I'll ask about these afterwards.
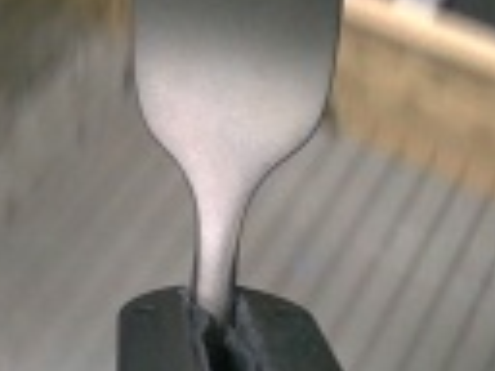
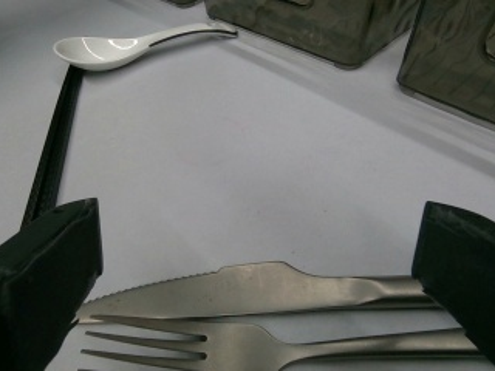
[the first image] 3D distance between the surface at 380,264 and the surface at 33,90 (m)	0.11
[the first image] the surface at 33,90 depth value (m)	0.23
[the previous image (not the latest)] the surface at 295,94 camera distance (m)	0.10
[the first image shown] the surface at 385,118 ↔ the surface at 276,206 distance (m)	0.05
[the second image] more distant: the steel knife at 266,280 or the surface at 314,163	surface at 314,163
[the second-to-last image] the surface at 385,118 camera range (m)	0.28
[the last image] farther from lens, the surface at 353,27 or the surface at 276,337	surface at 353,27
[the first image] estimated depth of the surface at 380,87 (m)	0.28
